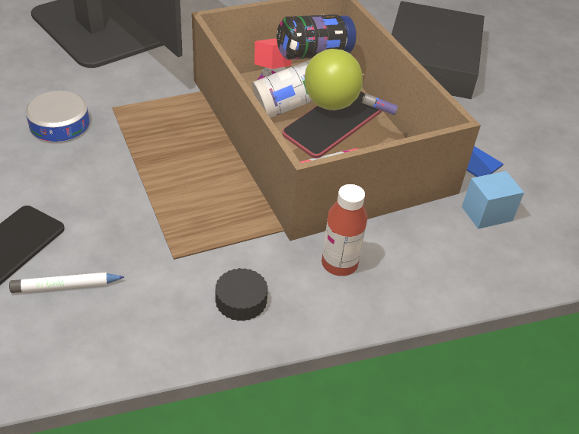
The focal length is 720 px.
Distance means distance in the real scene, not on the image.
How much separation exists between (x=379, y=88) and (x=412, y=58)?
0.341 ft

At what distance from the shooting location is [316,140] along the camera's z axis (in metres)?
0.97

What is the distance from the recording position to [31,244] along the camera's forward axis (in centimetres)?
87.2

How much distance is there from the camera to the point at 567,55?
4.217 ft

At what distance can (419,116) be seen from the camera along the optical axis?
1028 mm

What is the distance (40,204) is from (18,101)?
236 millimetres

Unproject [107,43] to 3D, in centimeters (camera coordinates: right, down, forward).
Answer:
(-30.4, -28.9, 119.6)

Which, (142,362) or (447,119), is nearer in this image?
(142,362)

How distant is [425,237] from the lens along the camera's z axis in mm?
936

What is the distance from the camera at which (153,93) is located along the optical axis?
44.18 inches

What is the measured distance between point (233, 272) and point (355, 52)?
0.49m

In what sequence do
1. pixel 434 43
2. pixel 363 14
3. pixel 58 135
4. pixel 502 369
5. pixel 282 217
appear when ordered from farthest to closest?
pixel 502 369 > pixel 434 43 > pixel 363 14 > pixel 58 135 > pixel 282 217

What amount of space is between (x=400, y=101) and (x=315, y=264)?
321mm

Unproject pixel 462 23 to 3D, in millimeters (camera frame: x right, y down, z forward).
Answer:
(300, -336, 1245)

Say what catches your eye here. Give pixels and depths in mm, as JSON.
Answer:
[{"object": "can", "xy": [57, 116], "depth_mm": 1008}, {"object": "block", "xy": [269, 55], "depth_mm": 1090}, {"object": "battery", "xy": [379, 103], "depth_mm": 1003}, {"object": "marker", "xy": [62, 282], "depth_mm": 827}]

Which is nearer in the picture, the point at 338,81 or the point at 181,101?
the point at 338,81

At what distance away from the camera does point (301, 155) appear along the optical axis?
1033 mm

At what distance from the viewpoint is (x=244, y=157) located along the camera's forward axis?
100.3cm
